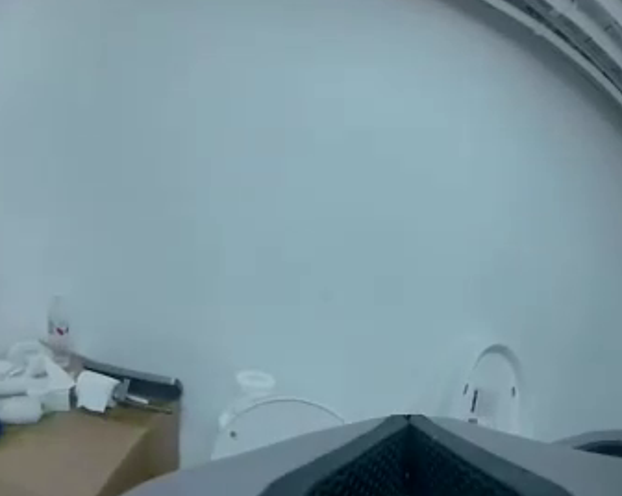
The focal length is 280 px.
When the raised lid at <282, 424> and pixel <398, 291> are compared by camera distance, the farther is pixel <398, 291>.
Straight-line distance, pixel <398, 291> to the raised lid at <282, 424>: 0.553 m.
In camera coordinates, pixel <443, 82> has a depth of 0.988 m.
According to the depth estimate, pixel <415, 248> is 0.919 m from the camera.
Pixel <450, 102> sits 0.981 m from the camera.
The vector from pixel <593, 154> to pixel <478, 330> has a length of 1.243 m.
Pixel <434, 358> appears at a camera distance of 0.883 m.
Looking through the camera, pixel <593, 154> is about 0.993 m away.
